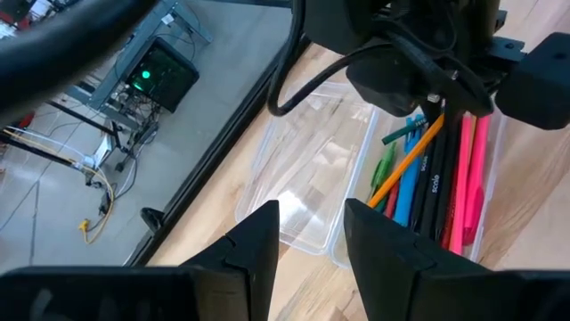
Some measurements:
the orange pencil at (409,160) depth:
1.0 ft
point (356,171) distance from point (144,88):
8.6 ft
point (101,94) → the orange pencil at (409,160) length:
9.2 ft
